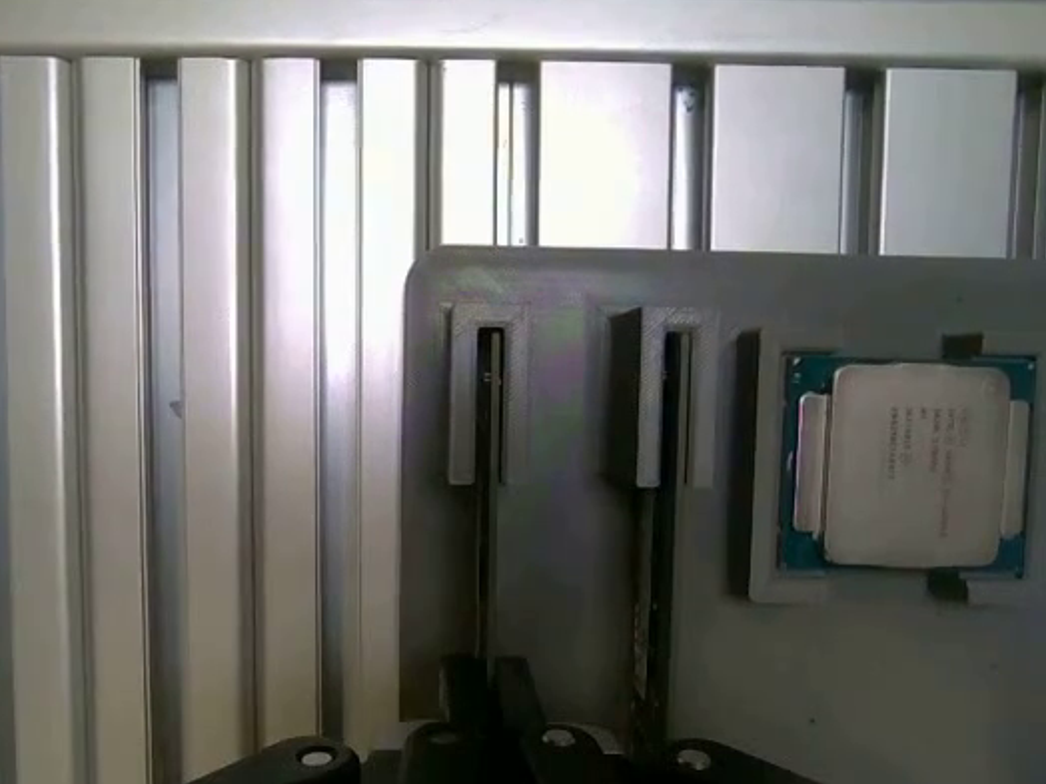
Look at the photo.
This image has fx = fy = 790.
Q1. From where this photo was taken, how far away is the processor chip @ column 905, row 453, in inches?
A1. 6.3 inches

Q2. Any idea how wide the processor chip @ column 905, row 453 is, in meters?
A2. 0.051 meters

